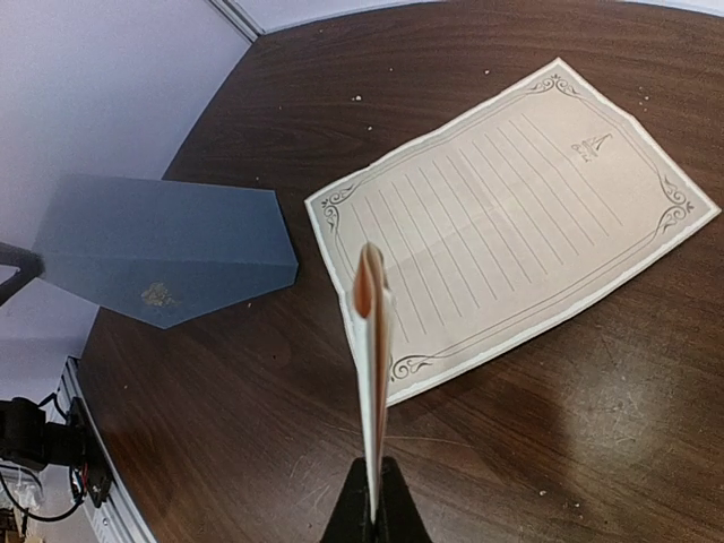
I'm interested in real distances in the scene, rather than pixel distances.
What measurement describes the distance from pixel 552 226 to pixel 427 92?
18.5 cm

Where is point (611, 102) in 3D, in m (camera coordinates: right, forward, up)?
(0.187, 0.235, 0.128)

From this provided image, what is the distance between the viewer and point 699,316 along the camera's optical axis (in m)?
0.162

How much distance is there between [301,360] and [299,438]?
0.061 metres

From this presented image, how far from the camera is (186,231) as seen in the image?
28.1 cm

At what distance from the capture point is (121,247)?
239 mm

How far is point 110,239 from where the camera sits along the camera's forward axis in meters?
0.238

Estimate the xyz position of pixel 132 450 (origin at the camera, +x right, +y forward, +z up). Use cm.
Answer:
(-27.9, 36.2, -21.6)

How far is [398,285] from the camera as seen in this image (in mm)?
255

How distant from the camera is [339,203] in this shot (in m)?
0.315

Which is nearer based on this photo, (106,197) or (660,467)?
(660,467)

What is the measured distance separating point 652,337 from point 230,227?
1.041 feet

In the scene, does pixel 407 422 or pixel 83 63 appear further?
pixel 83 63

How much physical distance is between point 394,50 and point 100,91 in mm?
486

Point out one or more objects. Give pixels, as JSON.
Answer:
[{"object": "folded white paper", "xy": [371, 351]}]

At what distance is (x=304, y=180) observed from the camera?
0.367m

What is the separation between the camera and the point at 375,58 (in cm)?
39.4

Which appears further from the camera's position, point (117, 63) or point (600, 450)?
point (117, 63)
